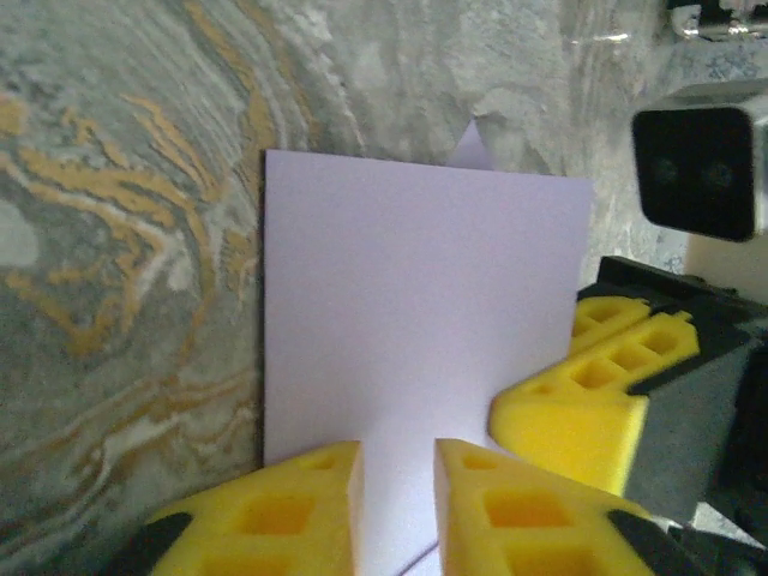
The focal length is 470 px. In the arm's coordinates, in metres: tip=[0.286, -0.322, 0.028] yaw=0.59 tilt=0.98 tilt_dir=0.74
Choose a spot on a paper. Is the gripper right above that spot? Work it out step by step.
Paper: at (423, 282)
Spot straight below the gripper: (369, 453)
Error right in the image ≈ 0.016 m
Error up in the image ≈ 0.033 m
Image right, in the arm's axes = (cos(yaw), sin(yaw)) = (cos(0.59), sin(0.59)) = (0.831, 0.556)
Image up, in the arm's axes = (-sin(yaw), cos(yaw)) = (-0.556, 0.831)
Move = error right × image right + error up × image up = 0.016 × (0.831, 0.556) + 0.033 × (-0.556, 0.831) = (-0.005, 0.036) m
New position = tip + move = (0.286, -0.322) + (-0.005, 0.036) = (0.281, -0.286) m
Length of the move = √((-0.005)² + 0.036²) = 0.036 m
Lined up (within 0.02 m)? 0.036 ≥ 0.02, so no
